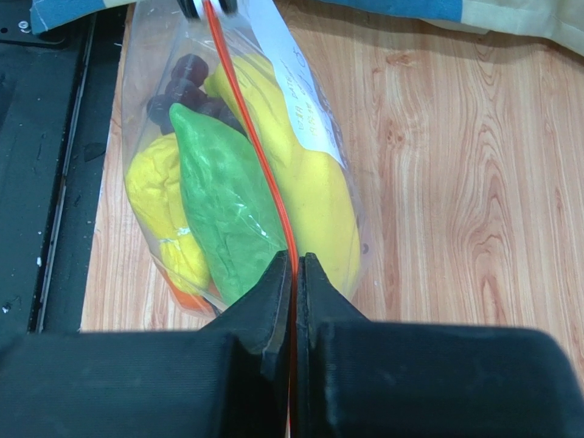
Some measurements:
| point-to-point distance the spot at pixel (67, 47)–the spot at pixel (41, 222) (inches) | 7 |
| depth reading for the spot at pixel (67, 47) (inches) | 15 |
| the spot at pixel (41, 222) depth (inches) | 13 |
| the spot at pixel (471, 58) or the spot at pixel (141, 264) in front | spot at pixel (141, 264) |
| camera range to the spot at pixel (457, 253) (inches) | 14 |
